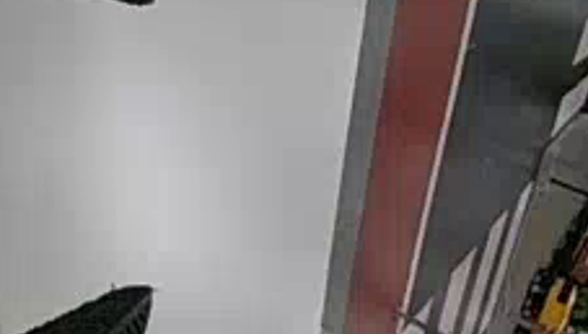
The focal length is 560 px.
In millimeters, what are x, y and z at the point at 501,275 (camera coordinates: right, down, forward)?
(2444, 1288, 6387)

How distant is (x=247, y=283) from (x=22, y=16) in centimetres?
33.1

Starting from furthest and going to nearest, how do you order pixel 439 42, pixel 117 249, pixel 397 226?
pixel 397 226 → pixel 439 42 → pixel 117 249

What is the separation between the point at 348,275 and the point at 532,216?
4.159 meters

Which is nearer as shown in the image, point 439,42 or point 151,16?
point 151,16

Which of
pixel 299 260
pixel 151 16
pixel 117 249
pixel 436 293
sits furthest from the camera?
pixel 436 293

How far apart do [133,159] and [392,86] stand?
283.3 cm

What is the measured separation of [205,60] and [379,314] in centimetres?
356.1

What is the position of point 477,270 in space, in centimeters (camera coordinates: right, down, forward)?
(181.3, 102.3, 536.6)

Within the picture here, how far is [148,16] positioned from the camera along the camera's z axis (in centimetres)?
35.6

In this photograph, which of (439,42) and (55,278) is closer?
(55,278)

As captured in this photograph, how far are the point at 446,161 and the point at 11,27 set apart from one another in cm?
347.3

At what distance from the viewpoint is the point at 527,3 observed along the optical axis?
382.3cm

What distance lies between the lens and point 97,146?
36.3 cm

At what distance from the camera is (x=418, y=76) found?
10.033 feet

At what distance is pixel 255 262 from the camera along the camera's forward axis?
55.3 centimetres

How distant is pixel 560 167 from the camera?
722.3cm

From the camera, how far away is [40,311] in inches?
14.85

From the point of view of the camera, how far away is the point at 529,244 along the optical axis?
723.5 centimetres

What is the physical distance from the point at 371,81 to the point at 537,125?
324.2 cm

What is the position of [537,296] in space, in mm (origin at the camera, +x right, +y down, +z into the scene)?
(3893, 2084, 8590)

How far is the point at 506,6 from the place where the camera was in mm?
3505

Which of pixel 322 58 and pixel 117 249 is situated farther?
pixel 322 58
